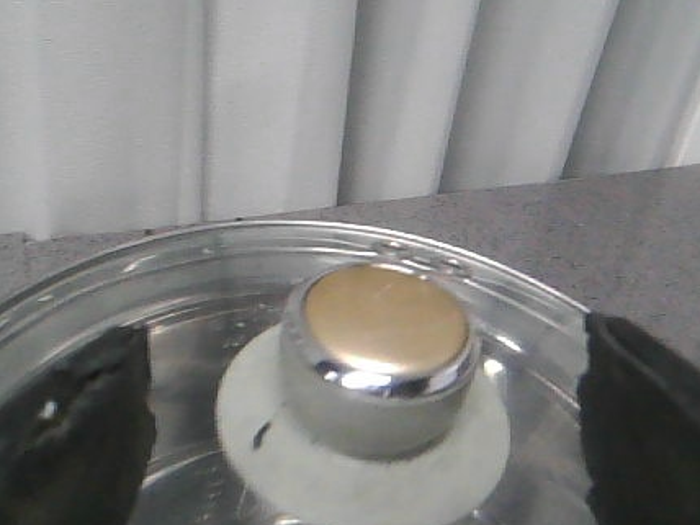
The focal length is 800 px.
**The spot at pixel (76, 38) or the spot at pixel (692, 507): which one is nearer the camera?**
The spot at pixel (692, 507).

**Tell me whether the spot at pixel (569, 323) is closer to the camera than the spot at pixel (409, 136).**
Yes.

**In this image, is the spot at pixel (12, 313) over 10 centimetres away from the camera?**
Yes.

